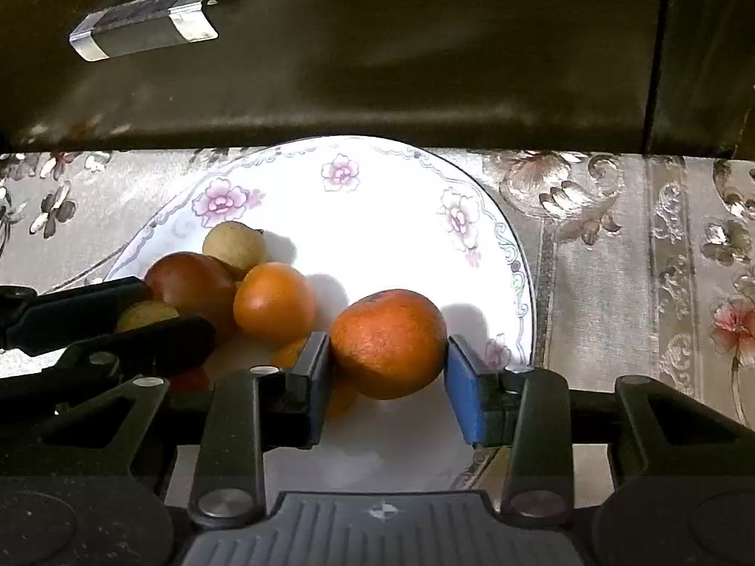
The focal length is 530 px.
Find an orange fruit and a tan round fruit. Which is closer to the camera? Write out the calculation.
Orange fruit: at (389, 341), depth ≈ 12.8 cm
Tan round fruit: at (145, 312), depth ≈ 15.6 cm
Comparison: 12.8 < 15.6
Closer to the camera: orange fruit
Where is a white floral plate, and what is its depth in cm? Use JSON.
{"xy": [365, 214], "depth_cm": 22.3}
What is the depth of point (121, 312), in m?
0.160
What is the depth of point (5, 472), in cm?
5.1
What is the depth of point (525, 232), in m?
0.215
